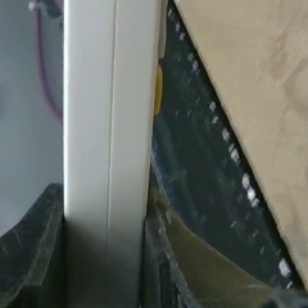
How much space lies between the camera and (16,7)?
0.589 m

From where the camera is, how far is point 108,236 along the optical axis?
117mm

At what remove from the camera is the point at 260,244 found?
0.272 meters

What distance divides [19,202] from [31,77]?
135 millimetres

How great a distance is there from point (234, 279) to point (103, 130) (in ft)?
0.134

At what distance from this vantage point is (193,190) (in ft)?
1.036

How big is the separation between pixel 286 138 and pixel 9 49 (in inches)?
16.88

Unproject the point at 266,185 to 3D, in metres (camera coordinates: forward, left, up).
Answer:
(0.275, -0.059, -0.016)

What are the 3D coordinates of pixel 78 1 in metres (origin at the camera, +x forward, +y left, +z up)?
(0.095, 0.014, 0.029)

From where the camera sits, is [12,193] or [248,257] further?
[12,193]

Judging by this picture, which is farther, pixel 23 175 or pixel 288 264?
pixel 23 175

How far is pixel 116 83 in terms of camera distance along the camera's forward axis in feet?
0.337

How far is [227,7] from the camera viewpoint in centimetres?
30.4

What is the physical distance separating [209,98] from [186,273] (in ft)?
0.763

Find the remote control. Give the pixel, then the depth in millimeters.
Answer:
(113, 10), 97 millimeters

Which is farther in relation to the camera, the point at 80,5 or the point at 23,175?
the point at 23,175

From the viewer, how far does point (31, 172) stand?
517 millimetres

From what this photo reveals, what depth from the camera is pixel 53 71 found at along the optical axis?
48.8 centimetres
